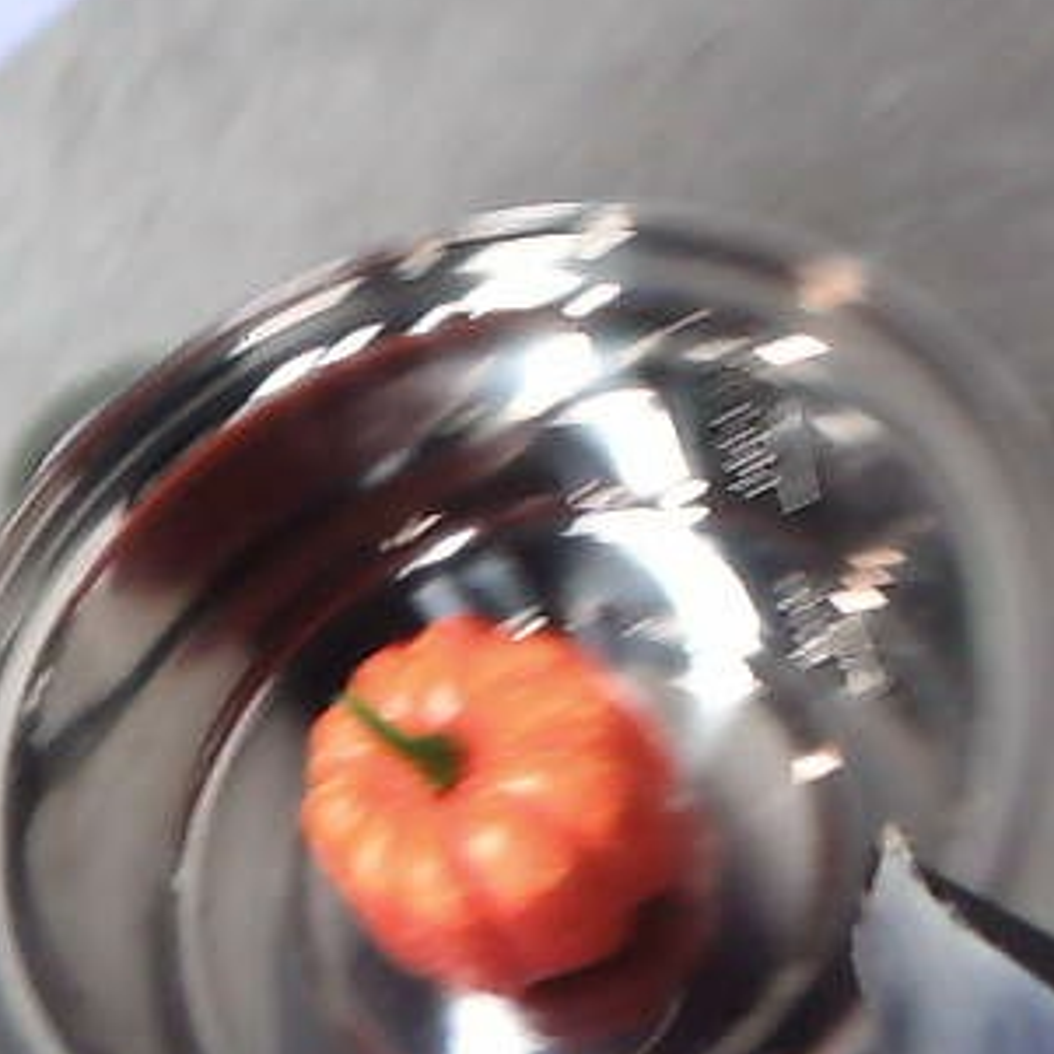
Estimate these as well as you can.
Query: width check, the pumpkin @ (495,803) vs 10 cm: is it wider
Result: no
Query: How far into the scene is the pumpkin @ (495,803), counting from the camera?
Result: around 31.3 cm
